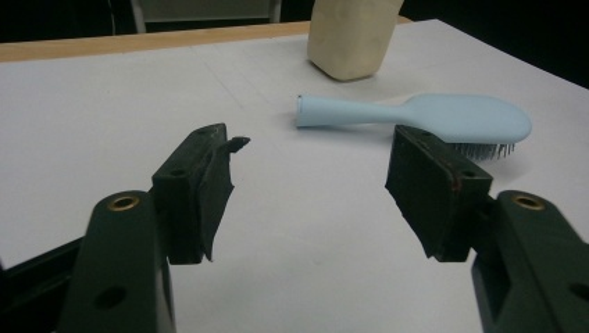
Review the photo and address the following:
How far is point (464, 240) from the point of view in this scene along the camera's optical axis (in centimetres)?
8.2

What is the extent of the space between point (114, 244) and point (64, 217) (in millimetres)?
173

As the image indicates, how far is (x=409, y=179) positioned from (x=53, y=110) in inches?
12.03

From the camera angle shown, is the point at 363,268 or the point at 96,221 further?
the point at 363,268

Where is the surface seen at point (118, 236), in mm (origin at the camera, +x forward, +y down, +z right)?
(63, 15, -37)

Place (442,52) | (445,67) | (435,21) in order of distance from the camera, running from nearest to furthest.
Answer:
1. (445,67)
2. (442,52)
3. (435,21)

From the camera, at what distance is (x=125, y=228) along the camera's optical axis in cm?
6.5

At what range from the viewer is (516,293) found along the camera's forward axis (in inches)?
2.29

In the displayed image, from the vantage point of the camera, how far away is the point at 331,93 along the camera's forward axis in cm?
35.5

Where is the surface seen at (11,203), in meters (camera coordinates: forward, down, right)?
(0.194, 0.024, -0.183)

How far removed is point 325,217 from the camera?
22.3 cm

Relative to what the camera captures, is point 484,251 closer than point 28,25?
Yes

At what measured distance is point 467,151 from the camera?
0.969 feet

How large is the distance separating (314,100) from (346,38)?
0.104m

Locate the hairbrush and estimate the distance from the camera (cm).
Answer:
[417,118], 27.5 cm

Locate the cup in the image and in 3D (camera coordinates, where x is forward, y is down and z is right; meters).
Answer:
(352, 35), at (0.329, -0.144, 0.063)

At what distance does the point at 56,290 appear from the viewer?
0.064 meters

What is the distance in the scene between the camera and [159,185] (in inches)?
2.97

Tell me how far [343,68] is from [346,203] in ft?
0.625
